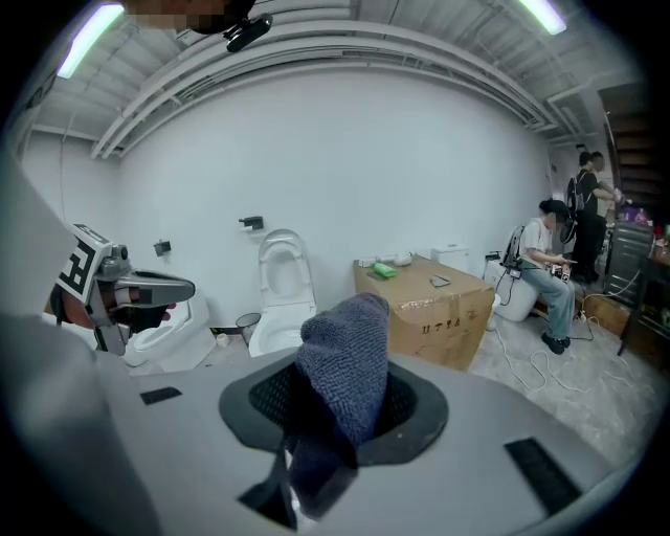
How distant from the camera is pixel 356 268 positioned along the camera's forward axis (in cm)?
118.4

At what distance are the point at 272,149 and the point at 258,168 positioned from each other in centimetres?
18.9

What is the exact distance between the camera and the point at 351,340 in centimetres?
7.6

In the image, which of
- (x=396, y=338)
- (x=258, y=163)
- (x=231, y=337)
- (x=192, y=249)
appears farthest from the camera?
(x=231, y=337)

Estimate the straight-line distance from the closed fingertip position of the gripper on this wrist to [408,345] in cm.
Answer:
60.6

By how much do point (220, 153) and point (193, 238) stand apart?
787mm

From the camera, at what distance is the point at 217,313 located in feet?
4.333

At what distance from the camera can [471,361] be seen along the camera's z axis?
64.5 centimetres

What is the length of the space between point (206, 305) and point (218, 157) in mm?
1295

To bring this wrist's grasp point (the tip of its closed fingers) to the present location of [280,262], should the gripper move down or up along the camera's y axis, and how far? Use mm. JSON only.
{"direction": "up", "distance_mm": 101}

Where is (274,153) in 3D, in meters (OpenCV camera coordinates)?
(-0.482, -0.905, 1.024)

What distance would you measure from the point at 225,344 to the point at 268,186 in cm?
145.0

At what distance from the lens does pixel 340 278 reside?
1.324 m

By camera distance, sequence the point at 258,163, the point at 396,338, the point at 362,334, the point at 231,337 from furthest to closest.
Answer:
the point at 231,337, the point at 258,163, the point at 396,338, the point at 362,334

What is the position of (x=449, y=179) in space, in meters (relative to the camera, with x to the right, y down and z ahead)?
(1.022, -0.812, 1.135)

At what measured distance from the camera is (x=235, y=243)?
3.872 feet

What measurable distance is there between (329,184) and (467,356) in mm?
1414

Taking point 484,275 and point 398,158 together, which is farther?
point 484,275

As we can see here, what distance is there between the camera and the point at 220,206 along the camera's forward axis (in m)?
1.095

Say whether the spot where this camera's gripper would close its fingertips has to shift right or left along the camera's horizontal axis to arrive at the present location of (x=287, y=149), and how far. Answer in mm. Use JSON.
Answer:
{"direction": "left", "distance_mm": 374}

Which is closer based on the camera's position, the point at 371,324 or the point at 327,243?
the point at 371,324

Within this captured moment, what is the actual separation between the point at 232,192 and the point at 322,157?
2.536 ft

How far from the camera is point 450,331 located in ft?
1.799

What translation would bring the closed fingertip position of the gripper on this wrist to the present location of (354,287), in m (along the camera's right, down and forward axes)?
(0.161, 0.105, 1.247)

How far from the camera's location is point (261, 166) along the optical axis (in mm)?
1044

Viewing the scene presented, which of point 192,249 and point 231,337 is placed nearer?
point 192,249

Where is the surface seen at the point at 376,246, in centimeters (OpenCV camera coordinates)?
(32.5, -18.5, 126.2)
